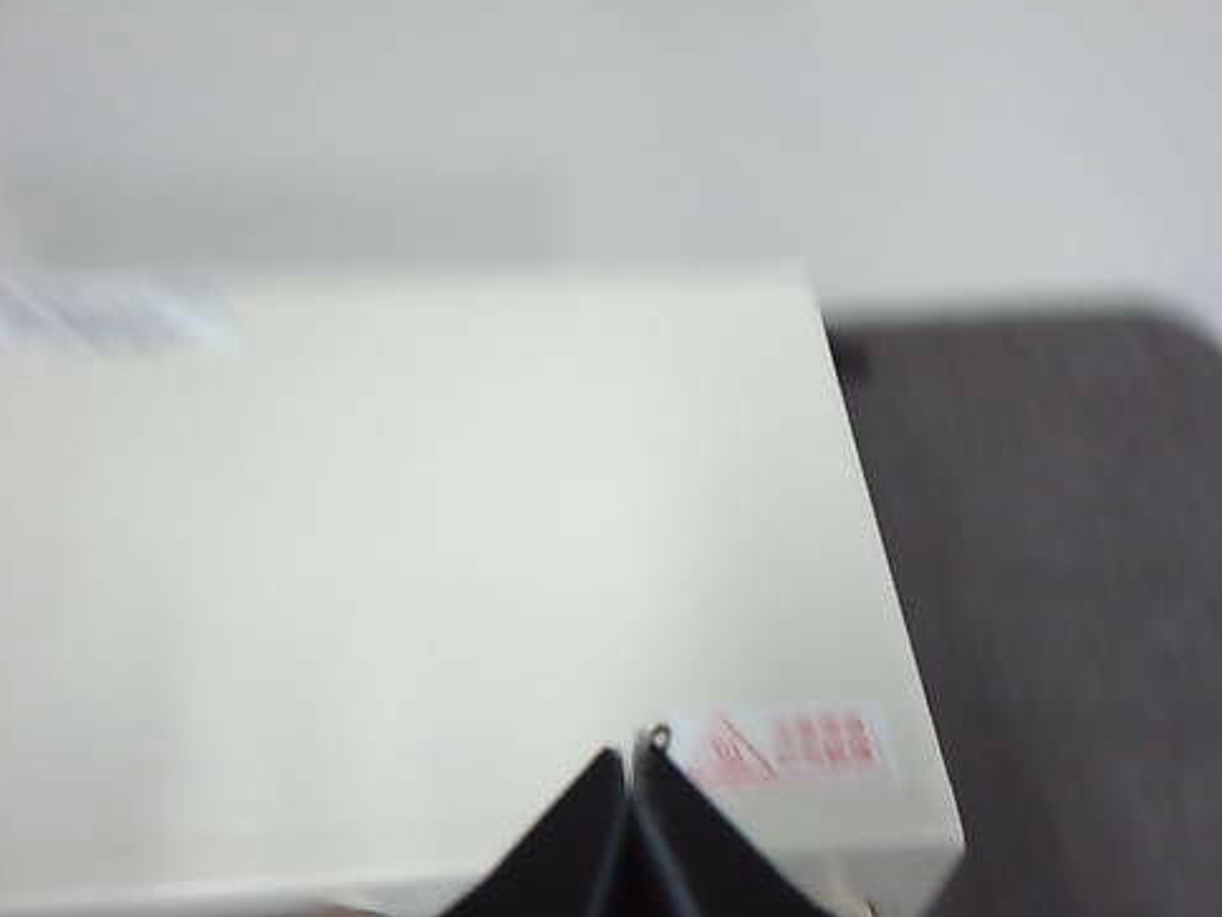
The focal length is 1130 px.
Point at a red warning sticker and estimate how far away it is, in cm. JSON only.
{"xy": [796, 741], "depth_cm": 28.6}
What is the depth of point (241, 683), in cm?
28.9
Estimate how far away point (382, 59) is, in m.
0.52
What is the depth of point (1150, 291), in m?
0.69
